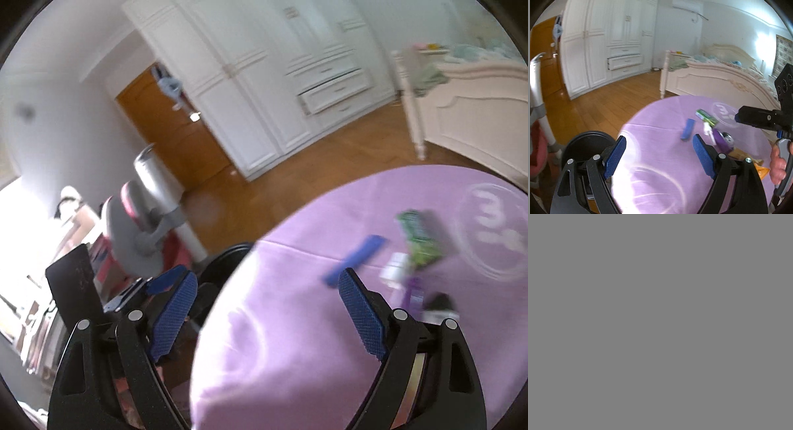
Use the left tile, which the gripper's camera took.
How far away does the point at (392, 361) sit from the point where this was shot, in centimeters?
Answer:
4.5 cm
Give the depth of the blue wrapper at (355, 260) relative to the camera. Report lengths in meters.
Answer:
0.241 m
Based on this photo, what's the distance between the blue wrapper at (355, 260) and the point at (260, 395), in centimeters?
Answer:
20.4 cm
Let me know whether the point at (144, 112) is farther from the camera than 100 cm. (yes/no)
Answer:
Yes
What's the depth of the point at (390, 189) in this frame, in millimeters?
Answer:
280 mm
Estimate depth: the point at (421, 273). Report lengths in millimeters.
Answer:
176 mm
